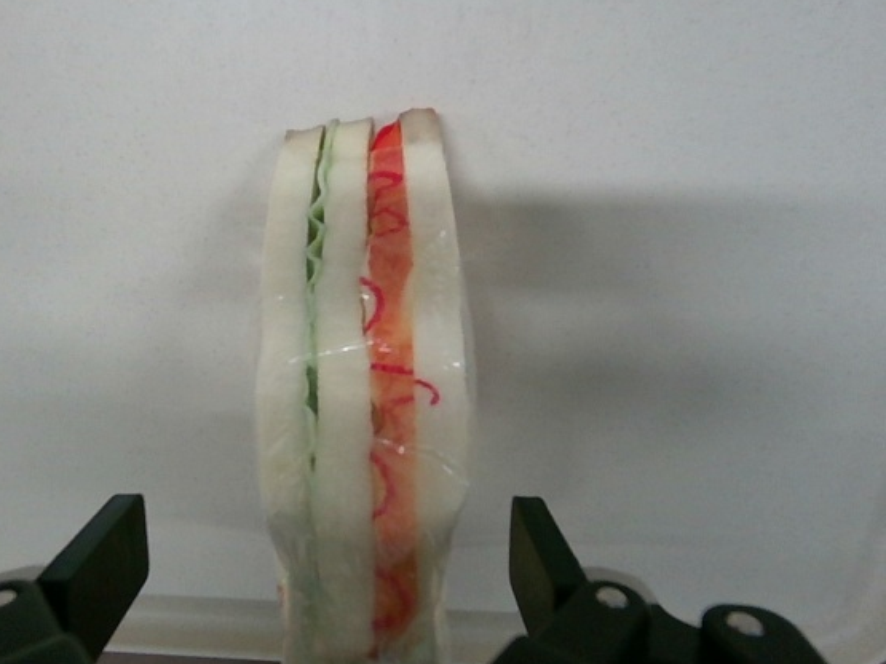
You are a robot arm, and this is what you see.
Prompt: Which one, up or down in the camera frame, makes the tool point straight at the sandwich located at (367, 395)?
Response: I'd say up.

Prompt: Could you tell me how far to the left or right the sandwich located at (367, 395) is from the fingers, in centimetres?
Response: Looks like 0.9 cm to the right.

